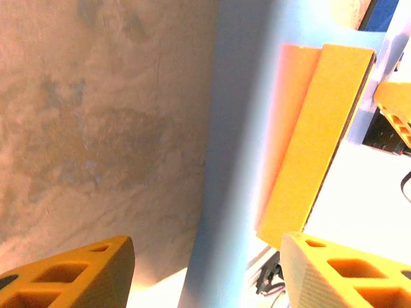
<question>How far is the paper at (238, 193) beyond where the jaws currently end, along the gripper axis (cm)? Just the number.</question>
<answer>8.7</answer>
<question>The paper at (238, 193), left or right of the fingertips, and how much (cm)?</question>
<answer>2.5 right</answer>
